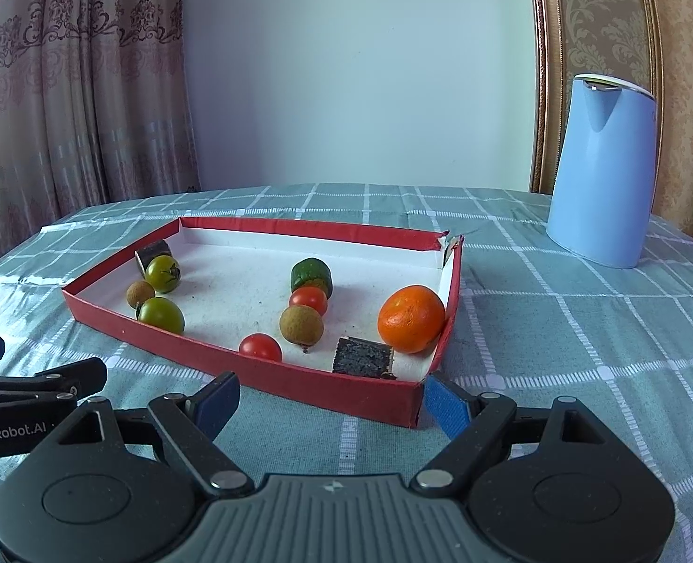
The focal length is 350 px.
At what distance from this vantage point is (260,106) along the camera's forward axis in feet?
3.631

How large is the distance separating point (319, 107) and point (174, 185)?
652 mm

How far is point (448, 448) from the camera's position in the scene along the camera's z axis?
0.217 feet

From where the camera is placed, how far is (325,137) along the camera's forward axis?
43.30 inches

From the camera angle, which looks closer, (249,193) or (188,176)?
(249,193)

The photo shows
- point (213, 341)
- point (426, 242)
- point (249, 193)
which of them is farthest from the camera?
point (249, 193)

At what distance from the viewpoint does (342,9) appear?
86.6 centimetres

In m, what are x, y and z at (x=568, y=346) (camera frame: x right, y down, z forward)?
(0.168, 0.047, 0.223)

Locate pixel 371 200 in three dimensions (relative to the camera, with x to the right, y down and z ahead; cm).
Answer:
(3.9, -12.7, 53.9)

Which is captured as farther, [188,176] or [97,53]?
[188,176]

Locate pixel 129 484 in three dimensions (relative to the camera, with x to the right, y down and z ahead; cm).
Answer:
(-3.9, 3.6, 4.6)

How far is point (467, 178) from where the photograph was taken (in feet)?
3.327

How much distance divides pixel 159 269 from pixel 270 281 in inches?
4.09

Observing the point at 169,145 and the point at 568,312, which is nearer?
the point at 568,312

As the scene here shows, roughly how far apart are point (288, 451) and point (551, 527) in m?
0.148

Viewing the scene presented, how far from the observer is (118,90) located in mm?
813

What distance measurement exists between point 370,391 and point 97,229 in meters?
0.557

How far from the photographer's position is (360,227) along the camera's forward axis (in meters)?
0.336

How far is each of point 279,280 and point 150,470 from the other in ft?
0.877

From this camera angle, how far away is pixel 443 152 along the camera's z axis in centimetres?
100.2

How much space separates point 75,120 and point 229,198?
0.671m

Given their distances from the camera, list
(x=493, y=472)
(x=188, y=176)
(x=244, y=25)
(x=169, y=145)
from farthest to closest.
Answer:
(x=188, y=176) > (x=169, y=145) > (x=244, y=25) > (x=493, y=472)

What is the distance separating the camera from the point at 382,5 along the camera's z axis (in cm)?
82.7
